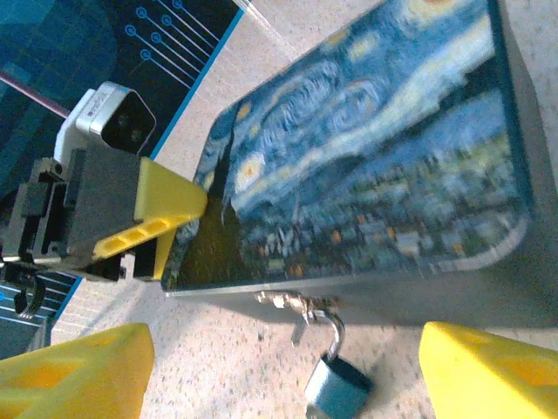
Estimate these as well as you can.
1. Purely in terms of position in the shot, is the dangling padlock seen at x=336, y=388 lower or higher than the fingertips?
The dangling padlock seen at x=336, y=388 is lower in the shot.
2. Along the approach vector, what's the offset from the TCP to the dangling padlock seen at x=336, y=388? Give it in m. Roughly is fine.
0.03 m ahead.
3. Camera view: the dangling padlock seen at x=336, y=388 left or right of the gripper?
right
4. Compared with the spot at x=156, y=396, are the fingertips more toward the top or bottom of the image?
The fingertips are nearer the top of the image than the spot at x=156, y=396.
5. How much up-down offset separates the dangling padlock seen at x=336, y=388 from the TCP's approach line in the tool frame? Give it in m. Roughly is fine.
Moving 0.06 m down aligns it.
